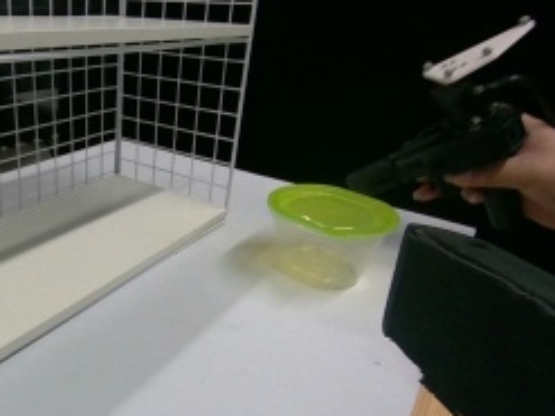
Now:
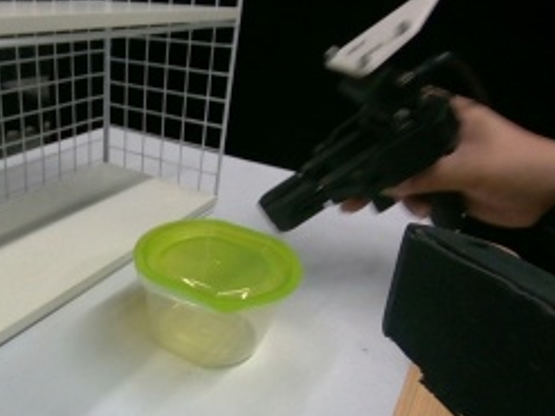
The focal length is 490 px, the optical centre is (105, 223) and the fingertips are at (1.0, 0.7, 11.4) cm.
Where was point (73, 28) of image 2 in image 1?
[88, 43]
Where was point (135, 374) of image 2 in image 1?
[149, 383]
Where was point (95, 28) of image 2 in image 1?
[109, 43]
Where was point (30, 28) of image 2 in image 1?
[48, 42]
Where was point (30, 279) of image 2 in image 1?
[44, 288]
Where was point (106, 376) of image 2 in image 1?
[120, 385]
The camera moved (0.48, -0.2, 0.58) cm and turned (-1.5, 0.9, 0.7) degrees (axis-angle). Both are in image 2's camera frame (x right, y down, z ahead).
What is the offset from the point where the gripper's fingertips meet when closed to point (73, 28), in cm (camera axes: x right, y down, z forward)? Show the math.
Same point in image 1: (88, 43)
Lens distortion: small
Corrected for the turn = (88, 43) rotated by (1.5, -0.9, -0.7) degrees = (78, 28)
Parallax in x = 78 - 73 = 5 px, too small to triangulate
Depth by eye ≈ 28.4 cm
Right of the camera = (x - centre x) × depth / focal length = (73 - 105) × 28.4 / 490 = -1.9 cm
Down from the camera = (y - centre y) × depth / focal length = (28 - 223) × 28.4 / 490 = -11.3 cm
Offset = (right, down, depth) - fingertips = (-1.9, -11.3, 28.4) - (1.0, 0.7, 11.4) = (-2.9, -12.0, 17.0) cm
Between the fingers? no
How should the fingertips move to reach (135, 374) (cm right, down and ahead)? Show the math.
Same point in image 1: (149, 383)
Lens distortion: small
Corrected for the turn = (149, 383) rotated by (1.5, -0.9, -0.7) degrees = (143, 368)
Parallax in x = 143 - 135 = 8 px, too small to triangulate
Depth by eye ≈ 30.2 cm
Right of the camera = (x - centre x) × depth / focal length = (135 - 105) × 30.2 / 490 = 1.8 cm
Down from the camera = (y - centre y) × depth / focal length = (374 - 223) × 30.2 / 490 = 9.3 cm
Offset = (right, down, depth) - fingertips = (1.8, 9.3, 30.2) - (1.0, 0.7, 11.4) = (0.8, 8.6, 18.8) cm
Between the fingers? no
